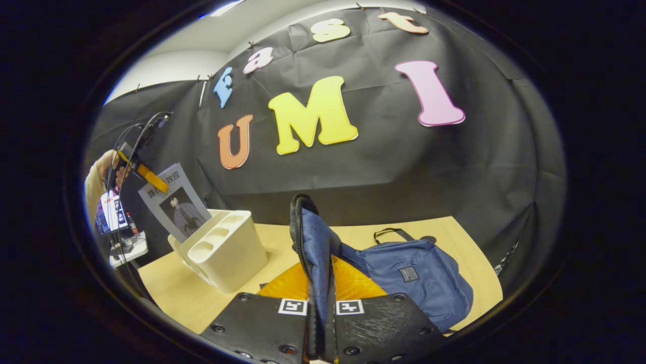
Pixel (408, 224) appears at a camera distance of 0.55 m.
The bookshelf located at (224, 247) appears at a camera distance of 0.31 m.
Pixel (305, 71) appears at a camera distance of 0.51 m.
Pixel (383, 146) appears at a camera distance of 0.49 m.
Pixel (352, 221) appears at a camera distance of 0.64 m.
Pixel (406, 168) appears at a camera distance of 0.49 m.
